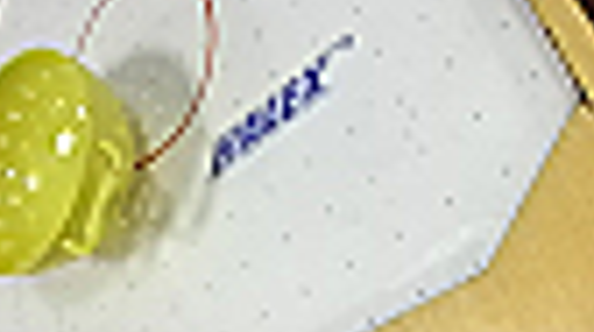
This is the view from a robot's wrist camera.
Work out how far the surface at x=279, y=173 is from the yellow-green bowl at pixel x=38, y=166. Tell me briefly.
Best guess: 0.169 m.

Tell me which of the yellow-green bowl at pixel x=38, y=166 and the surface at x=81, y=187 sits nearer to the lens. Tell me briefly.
The surface at x=81, y=187, I think.

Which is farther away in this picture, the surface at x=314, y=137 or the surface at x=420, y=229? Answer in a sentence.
It would be the surface at x=314, y=137.

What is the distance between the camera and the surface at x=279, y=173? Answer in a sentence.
That's 0.291 m.

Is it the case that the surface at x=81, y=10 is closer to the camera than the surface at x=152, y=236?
no

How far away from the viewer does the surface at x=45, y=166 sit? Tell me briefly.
Close to 0.388 m.

